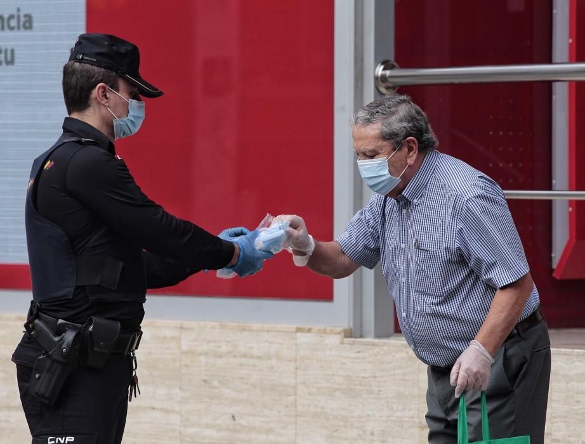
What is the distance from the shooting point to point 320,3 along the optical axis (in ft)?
37.5

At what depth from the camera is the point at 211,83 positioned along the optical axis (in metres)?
12.0

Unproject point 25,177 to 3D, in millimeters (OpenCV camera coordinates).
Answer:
(-1583, -265, 12812)

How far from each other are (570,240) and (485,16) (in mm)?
1437

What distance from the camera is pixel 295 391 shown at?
11.2 m

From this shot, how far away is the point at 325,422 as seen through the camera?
1114 cm

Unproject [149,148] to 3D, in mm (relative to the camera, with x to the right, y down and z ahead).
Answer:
(-810, -415, 12258)

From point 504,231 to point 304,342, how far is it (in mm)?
4215

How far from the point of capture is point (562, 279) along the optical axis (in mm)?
13352

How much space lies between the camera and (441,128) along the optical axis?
12.4 metres

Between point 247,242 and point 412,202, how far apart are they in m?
0.76

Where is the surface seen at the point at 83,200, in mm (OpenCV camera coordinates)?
(-675, -69, 6988)

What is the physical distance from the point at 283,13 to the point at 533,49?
251cm

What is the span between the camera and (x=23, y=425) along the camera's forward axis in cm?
1241

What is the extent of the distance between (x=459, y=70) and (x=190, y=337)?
84.8 inches

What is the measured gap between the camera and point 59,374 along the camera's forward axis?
6.97 m

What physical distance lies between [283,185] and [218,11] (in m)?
1.08

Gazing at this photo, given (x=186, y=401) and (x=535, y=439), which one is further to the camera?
(x=186, y=401)

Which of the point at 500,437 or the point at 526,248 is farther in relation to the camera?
the point at 526,248

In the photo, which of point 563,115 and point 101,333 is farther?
point 563,115

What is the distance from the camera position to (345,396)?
435 inches
